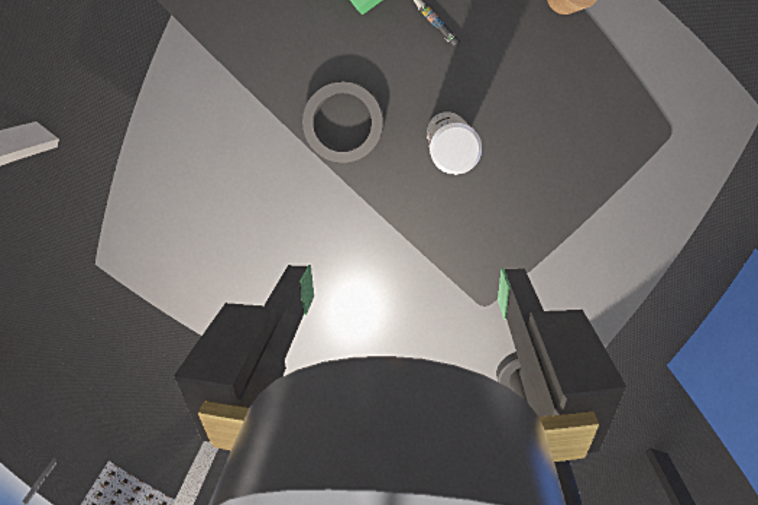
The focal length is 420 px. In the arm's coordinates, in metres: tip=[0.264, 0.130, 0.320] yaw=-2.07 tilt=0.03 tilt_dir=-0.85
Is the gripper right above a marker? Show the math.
Marker: pixel (436, 22)
Going straight down, the gripper lands at: (412, 142)
Gap right in the picture ≈ 0.027 m
Gap up in the picture ≈ 0.157 m
Picture right, in the arm's axes = (cos(yaw), sin(yaw)) = (cos(-2.07), sin(-2.07)) = (-0.479, -0.878)
Picture up, in the arm's axes = (-sin(yaw), cos(yaw)) = (0.878, -0.479)
Move = gap right × picture right + gap up × picture up = 0.027 × (-0.479, -0.878) + 0.157 × (0.878, -0.479) = (0.125, -0.099) m
New position = tip + move = (0.264, 0.130) + (0.125, -0.099) = (0.389, 0.031) m
Distance to move = √(0.125² + (-0.099)²) = 0.159 m
Lined up (within 0.02 m)? 0.159 ≥ 0.02, so no
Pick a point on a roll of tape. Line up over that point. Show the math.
Roll of tape: pixel (318, 139)
Going straight down, the gripper lands at: (412, 142)
Gap right in the picture ≈ -0.120 m
Gap up in the picture ≈ 0.007 m
Picture right, in the arm's axes = (cos(yaw), sin(yaw)) = (cos(-2.07), sin(-2.07)) = (-0.479, -0.878)
Picture up, in the arm's axes = (-sin(yaw), cos(yaw)) = (0.878, -0.479)
Move = gap right × picture right + gap up × picture up = -0.120 × (-0.479, -0.878) + 0.007 × (0.878, -0.479) = (0.064, 0.102) m
New position = tip + move = (0.264, 0.130) + (0.064, 0.102) = (0.328, 0.232) m
Distance to move = √(0.064² + 0.102²) = 0.120 m
Lined up before the move (within 0.02 m)? 0.120 ≥ 0.02, so no
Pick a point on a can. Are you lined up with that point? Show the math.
Can: pixel (453, 143)
Going straight down, the gripper lands at: (412, 142)
Gap right in the picture ≈ 0.042 m
Gap up in the picture ≈ 0.021 m
Picture right, in the arm's axes = (cos(yaw), sin(yaw)) = (cos(-2.07), sin(-2.07)) = (-0.479, -0.878)
Picture up, in the arm's axes = (-sin(yaw), cos(yaw)) = (0.878, -0.479)
Move = gap right × picture right + gap up × picture up = 0.042 × (-0.479, -0.878) + 0.021 × (0.878, -0.479) = (-0.002, -0.047) m
New position = tip + move = (0.264, 0.130) + (-0.002, -0.047) = (0.262, 0.083) m
Distance to move = √((-0.002)² + (-0.047)²) = 0.047 m
Lined up (within 0.02 m)? 0.047 ≥ 0.02, so no
